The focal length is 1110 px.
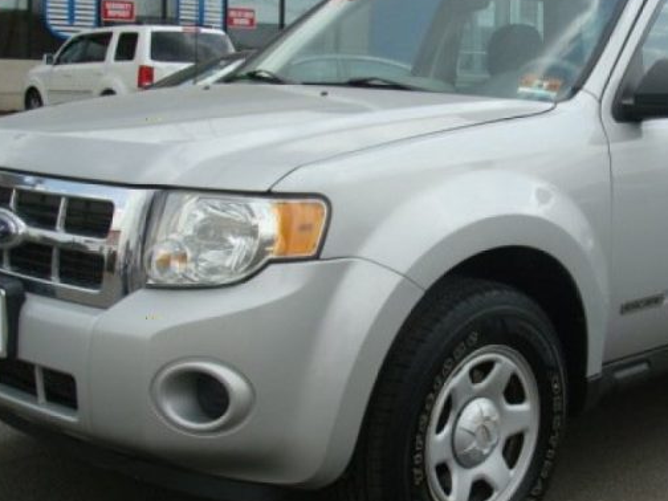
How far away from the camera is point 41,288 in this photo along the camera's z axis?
2.99 m

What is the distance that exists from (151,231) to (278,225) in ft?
1.06

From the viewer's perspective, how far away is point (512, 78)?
12.3 feet

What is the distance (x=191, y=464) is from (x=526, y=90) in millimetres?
1690

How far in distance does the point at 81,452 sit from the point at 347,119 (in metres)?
1.17

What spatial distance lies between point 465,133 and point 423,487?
1016mm

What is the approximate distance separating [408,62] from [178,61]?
13510 millimetres

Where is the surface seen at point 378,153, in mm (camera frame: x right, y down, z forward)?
(120, -262, 2991)

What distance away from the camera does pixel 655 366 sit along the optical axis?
12.7ft

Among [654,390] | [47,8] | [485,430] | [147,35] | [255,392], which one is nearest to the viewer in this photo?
[255,392]

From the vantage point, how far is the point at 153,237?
2805 millimetres

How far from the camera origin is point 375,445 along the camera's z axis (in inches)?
114

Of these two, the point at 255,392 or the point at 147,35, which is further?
the point at 147,35

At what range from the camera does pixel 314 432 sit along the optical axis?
274cm

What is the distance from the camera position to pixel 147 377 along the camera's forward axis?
8.91 feet

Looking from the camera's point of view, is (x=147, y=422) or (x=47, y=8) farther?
(x=47, y=8)

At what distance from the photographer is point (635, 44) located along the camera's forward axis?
3.77 metres

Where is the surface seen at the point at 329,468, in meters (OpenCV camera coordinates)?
(-0.01, 0.55, 2.80)

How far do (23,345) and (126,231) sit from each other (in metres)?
0.43

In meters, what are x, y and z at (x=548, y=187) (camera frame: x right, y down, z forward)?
(0.65, -0.19, 3.32)

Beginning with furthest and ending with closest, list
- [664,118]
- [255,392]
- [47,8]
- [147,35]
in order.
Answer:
[47,8] → [147,35] → [664,118] → [255,392]

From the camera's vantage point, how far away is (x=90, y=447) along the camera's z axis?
298cm

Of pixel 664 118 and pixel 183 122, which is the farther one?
pixel 664 118
